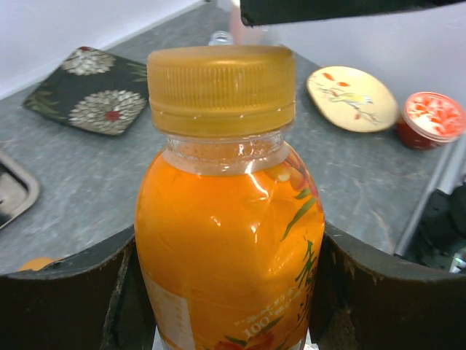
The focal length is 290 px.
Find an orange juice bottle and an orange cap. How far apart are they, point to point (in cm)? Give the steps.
Orange juice bottle: pixel (226, 219), depth ≈ 7.0 cm
Orange cap: pixel (222, 89), depth ≈ 6.1 cm
Difference in the image plane ≈ 2.9 cm
Depth difference = 7.0 - 6.1 = 0.9 cm
Straight-line distance = √(difference in the image plane² + depth difference²) = √(2.9² + 0.9²) = 3.0 cm
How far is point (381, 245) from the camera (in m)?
0.469
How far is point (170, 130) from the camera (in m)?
0.068
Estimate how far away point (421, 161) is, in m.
0.579
